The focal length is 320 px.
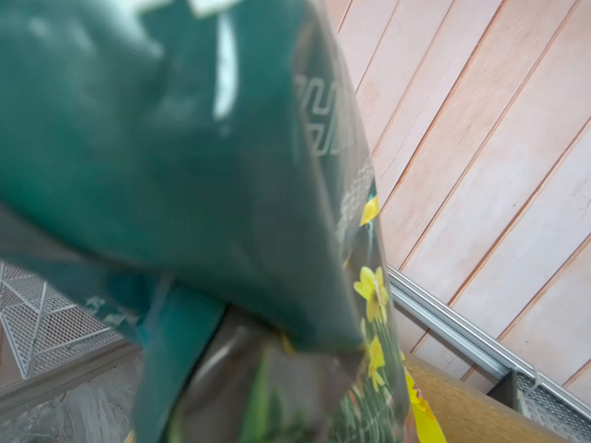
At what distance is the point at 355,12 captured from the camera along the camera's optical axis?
1.635 ft

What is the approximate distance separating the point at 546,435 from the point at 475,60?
1.278ft

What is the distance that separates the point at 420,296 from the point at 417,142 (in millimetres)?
207

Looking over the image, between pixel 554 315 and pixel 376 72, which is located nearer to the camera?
pixel 554 315

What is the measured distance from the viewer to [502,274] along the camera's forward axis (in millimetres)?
442

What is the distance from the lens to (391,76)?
1.581 feet

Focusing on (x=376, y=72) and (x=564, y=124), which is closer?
(x=564, y=124)

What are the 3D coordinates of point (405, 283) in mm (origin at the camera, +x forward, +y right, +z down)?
(488, 159, 87)

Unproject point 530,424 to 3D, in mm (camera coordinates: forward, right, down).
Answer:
(252, 171, 140)

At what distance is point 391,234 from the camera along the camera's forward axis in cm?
51.3

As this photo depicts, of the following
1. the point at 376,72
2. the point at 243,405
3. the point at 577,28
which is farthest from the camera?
the point at 376,72

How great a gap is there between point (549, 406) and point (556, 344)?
6.8 centimetres

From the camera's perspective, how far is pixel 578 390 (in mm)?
406

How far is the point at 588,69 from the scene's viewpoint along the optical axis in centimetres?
38.9

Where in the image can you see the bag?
(117, 140)

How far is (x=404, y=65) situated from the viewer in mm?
474

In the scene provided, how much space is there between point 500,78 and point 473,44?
5.4 centimetres

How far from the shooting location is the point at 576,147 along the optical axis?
400 mm
